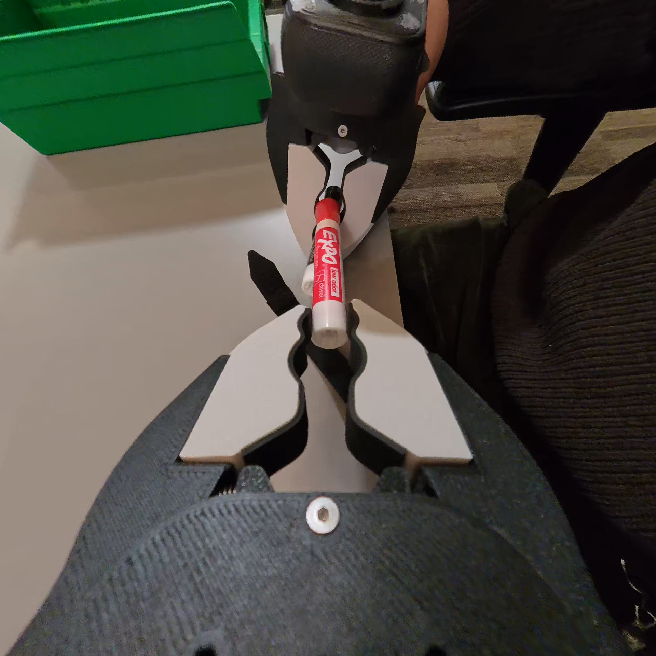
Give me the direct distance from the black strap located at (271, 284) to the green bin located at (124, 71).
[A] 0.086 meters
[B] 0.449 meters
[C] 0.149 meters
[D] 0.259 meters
D
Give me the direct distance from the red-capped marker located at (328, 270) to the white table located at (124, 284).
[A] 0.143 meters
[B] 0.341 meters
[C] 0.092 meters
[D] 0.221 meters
D
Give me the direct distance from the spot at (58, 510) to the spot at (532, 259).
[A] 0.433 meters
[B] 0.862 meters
A
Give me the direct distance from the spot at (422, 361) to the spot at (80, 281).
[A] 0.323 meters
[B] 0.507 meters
A
